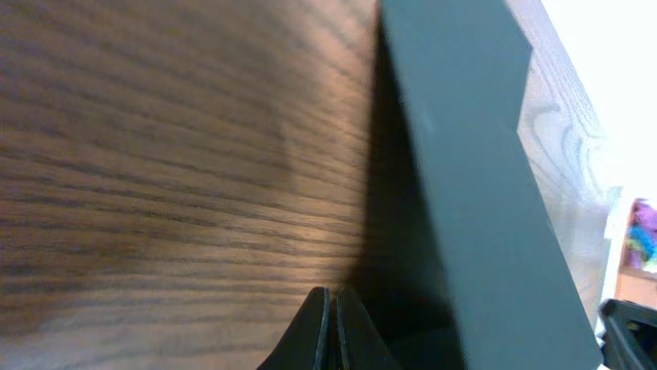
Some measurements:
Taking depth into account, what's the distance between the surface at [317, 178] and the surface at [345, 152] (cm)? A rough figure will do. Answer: 2cm
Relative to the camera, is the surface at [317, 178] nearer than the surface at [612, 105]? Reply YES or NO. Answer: YES
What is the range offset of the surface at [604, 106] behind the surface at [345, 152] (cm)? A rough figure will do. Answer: 40cm
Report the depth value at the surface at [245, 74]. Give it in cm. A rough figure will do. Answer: 12cm
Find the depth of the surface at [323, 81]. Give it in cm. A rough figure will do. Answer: 14cm
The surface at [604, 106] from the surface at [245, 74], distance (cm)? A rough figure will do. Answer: 67cm
